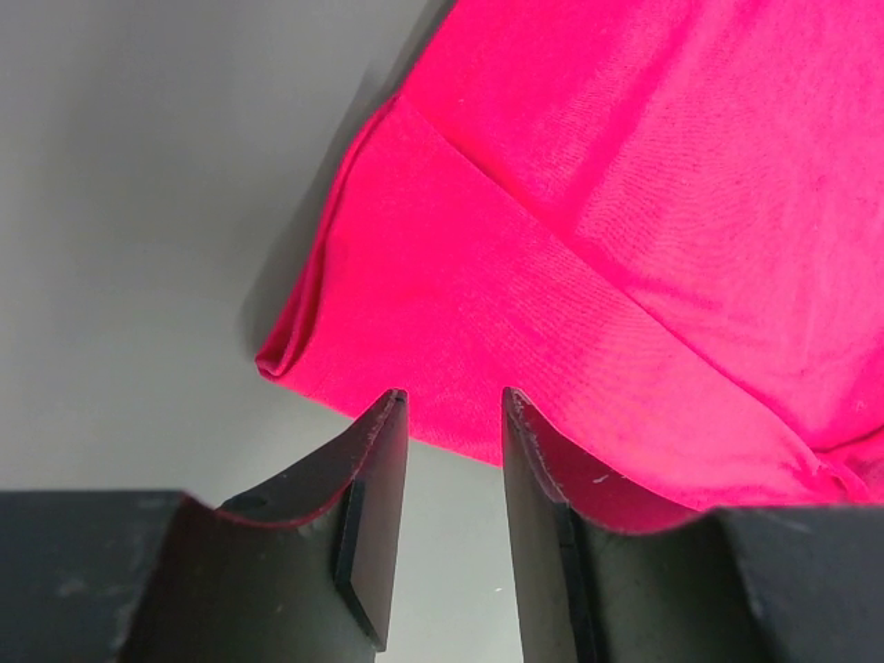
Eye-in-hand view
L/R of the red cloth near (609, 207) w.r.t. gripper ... right
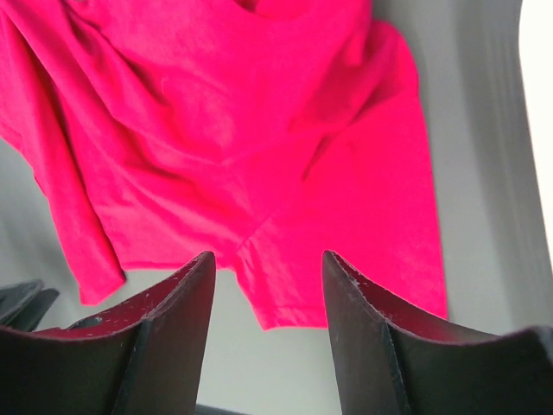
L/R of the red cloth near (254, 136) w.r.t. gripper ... left
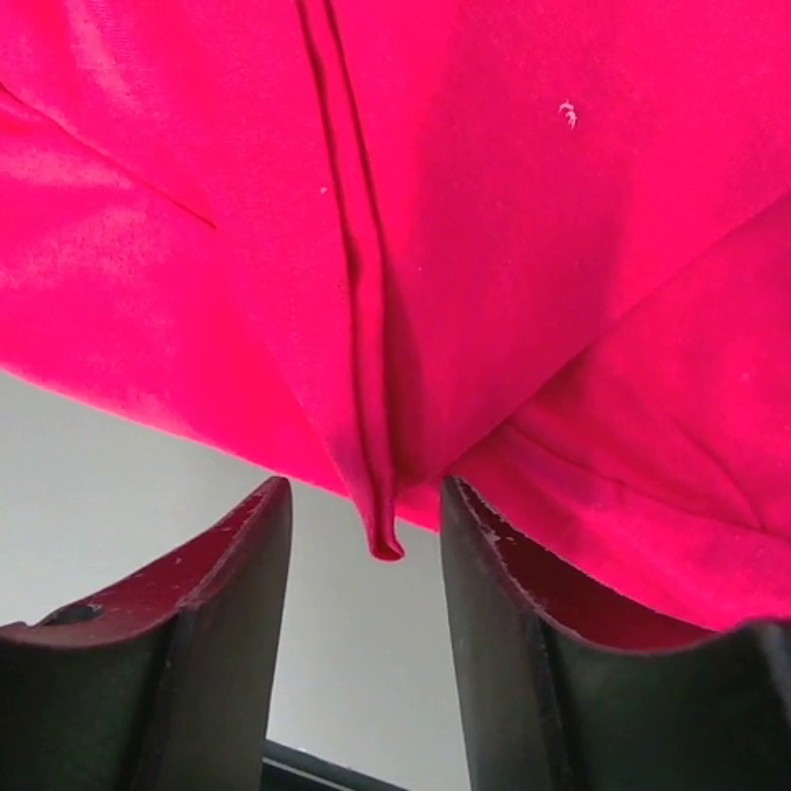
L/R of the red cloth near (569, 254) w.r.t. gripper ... right
